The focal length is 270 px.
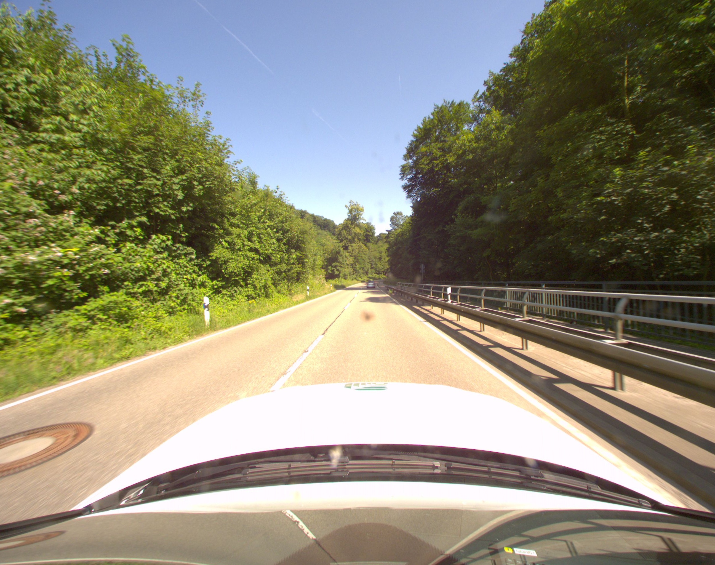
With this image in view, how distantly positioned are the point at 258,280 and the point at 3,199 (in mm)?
10524

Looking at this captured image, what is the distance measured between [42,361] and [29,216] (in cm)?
419

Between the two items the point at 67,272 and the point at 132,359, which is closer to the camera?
the point at 132,359

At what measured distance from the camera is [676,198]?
942 centimetres

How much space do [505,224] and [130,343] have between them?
73.5ft

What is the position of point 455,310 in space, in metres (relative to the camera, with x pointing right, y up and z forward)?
(2.94, -0.91, 8.42)

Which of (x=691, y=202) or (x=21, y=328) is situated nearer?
(x=21, y=328)

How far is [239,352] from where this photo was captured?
235 inches

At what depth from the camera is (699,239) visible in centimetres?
848

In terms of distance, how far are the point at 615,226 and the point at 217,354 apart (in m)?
13.4

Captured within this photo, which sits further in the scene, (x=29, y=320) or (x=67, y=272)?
(x=67, y=272)

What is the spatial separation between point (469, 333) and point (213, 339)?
23.3 ft

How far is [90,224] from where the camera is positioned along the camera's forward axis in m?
7.54

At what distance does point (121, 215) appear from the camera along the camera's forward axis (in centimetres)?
823

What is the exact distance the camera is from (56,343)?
5064 mm

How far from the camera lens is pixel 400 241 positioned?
67609 mm

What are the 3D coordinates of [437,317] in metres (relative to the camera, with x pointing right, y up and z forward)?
(2.87, -1.40, 10.25)

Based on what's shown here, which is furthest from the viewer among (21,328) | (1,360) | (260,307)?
(260,307)

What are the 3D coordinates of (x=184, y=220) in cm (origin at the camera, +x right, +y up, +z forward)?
(-715, 242, 1077)

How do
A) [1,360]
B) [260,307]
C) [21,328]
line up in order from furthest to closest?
[260,307] → [21,328] → [1,360]

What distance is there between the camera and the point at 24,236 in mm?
5418

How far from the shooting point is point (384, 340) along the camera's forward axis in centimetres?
688

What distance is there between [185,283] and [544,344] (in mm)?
12075
